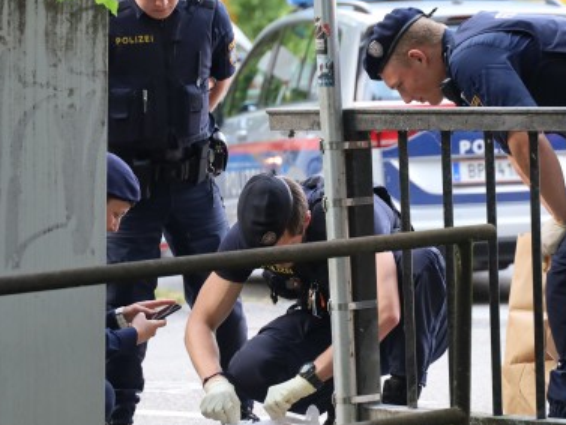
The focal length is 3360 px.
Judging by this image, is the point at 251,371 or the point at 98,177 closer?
the point at 98,177

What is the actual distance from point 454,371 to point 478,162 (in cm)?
1167

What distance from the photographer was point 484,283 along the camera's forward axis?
22751 mm

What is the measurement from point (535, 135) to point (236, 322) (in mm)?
3777

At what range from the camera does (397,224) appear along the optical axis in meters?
11.4

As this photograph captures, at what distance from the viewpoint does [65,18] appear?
27.5ft

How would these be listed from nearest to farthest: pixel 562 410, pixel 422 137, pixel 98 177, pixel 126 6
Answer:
1. pixel 98 177
2. pixel 562 410
3. pixel 126 6
4. pixel 422 137

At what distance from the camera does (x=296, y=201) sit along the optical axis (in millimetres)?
11280

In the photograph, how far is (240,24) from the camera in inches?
2444

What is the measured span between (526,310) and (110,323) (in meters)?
1.62

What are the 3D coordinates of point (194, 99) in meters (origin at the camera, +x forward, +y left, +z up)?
(12.76, 0.34, 0.43)

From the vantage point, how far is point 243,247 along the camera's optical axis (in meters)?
11.4

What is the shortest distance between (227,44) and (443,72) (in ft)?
8.45

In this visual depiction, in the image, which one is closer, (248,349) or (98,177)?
(98,177)

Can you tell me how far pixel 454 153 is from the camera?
19.3 meters

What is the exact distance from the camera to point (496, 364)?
31.3ft

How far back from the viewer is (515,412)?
36.3 feet

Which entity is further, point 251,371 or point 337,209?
point 251,371

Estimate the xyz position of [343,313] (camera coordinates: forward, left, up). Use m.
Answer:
(9.97, -0.18, -0.30)

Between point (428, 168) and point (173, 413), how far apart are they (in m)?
4.62

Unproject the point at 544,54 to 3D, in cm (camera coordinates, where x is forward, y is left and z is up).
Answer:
(1041, -81, 49)

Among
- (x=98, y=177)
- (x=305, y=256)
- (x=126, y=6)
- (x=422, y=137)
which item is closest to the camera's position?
(x=305, y=256)

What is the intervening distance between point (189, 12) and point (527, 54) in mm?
2672
